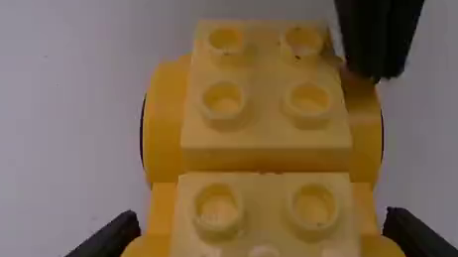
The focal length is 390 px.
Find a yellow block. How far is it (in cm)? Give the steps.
Pixel: (266, 245)
Endpoints: (171, 249), (358, 249)
Size in the image = 358 - 171 = 187 px
Actual size ≈ 3.1 cm
Distance = focal length × actual size / size in the image = 390 × 3.1 / 187 = 6.5 cm
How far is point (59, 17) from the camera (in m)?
0.147
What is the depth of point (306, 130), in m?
0.076
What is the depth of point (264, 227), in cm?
6.7
